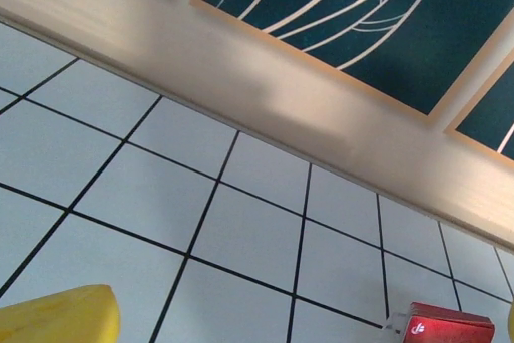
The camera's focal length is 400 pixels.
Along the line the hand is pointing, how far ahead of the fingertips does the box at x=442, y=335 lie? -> Still 14.4cm.
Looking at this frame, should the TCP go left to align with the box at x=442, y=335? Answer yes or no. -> No
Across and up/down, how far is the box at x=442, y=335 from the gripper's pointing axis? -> It's 10.1cm right and 18.1cm down.
